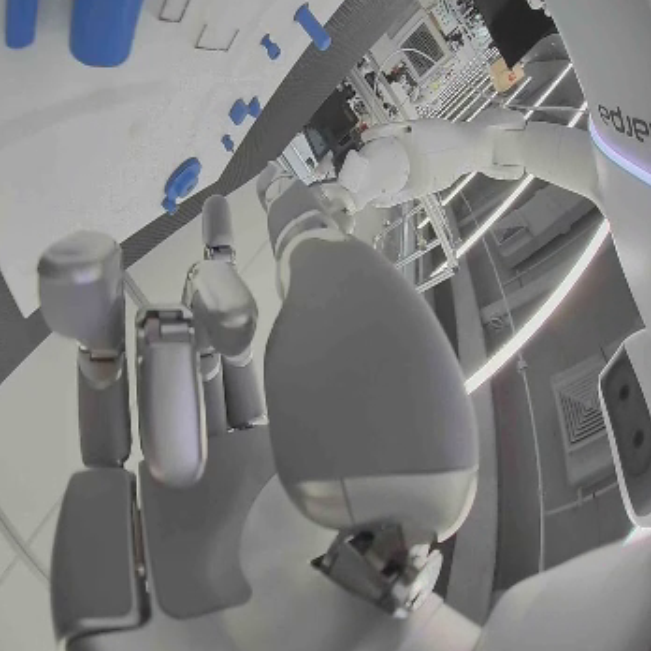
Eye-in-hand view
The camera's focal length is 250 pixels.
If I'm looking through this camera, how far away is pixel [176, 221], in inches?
17.2 inches.

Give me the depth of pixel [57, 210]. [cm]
11.4 centimeters.

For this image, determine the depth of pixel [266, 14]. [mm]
145 millimeters.

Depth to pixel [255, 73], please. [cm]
22.4 centimeters.

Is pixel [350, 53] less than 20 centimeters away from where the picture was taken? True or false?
False.

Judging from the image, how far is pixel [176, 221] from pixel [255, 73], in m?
0.322 meters.

